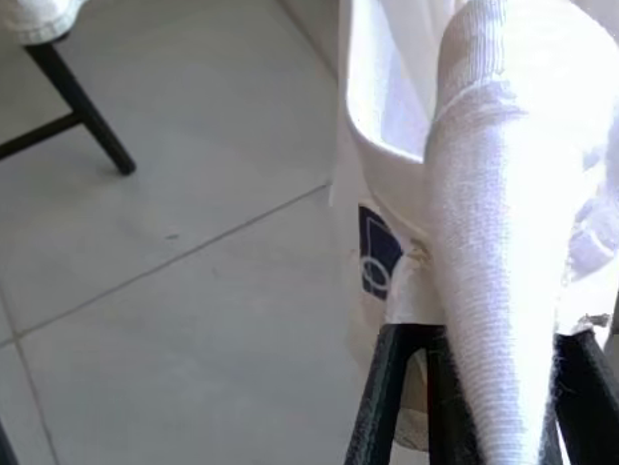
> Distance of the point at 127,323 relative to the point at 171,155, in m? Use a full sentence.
The vector from the point at 171,155 to the point at 127,323 has a length of 0.307m.
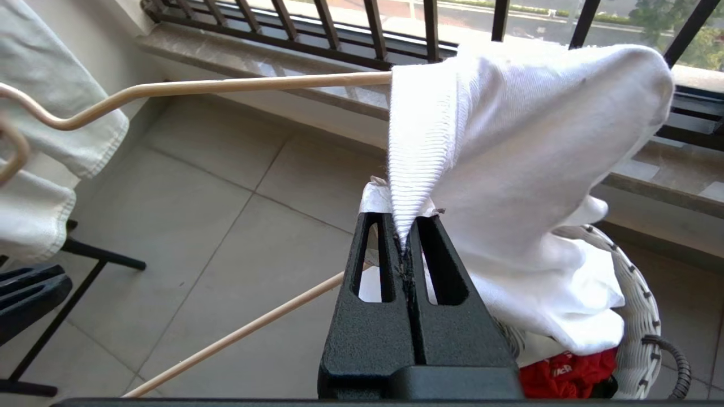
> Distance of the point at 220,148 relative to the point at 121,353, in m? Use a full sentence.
The vector from the point at 121,353 to the point at 220,148 has a length of 0.700m.
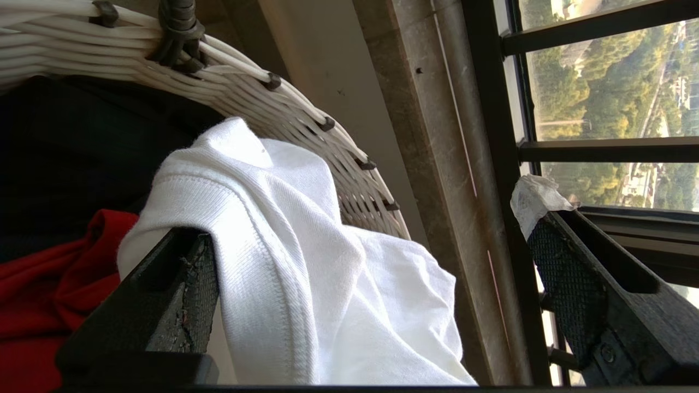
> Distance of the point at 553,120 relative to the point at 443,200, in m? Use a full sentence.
The vector from the point at 443,200 to the point at 553,120 has a length of 0.173m.
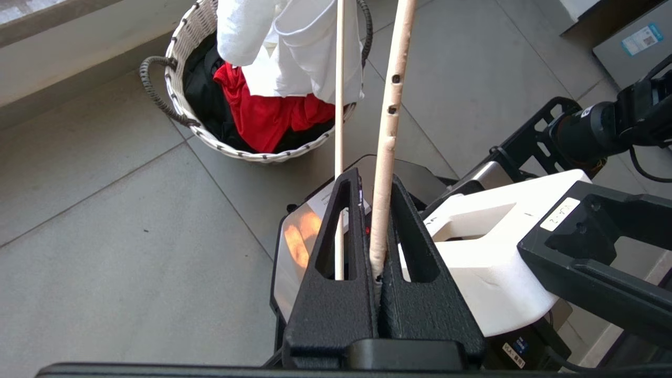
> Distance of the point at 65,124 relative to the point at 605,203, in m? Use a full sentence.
The vector from the point at 605,203 to the point at 65,124 has a length of 1.114m.
